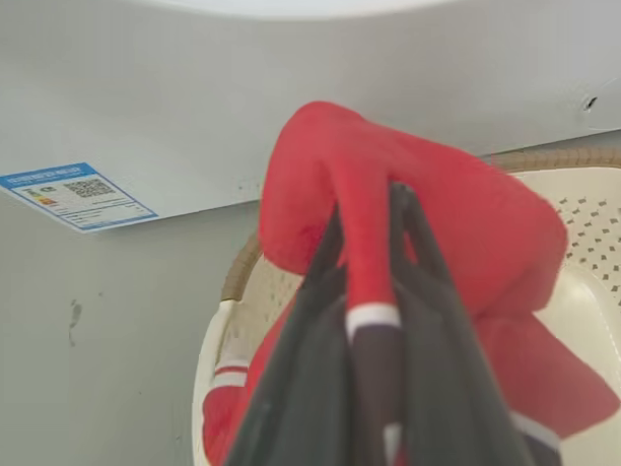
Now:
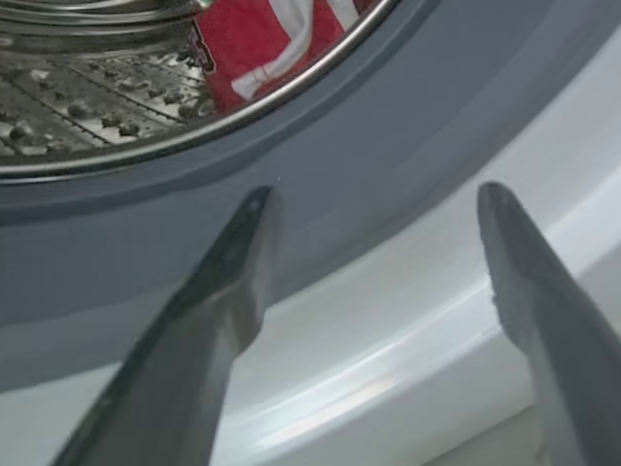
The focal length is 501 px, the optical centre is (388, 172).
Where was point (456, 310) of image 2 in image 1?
out of view
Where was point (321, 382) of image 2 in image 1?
out of view
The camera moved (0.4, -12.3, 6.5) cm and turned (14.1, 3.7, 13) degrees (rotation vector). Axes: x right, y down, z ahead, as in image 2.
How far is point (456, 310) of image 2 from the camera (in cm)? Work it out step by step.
In image 1: out of view, so can't triangulate
Depth ~ 22.6 cm
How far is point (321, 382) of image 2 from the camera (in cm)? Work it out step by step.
In image 1: out of view, so can't triangulate
Depth ~ 22.4 cm
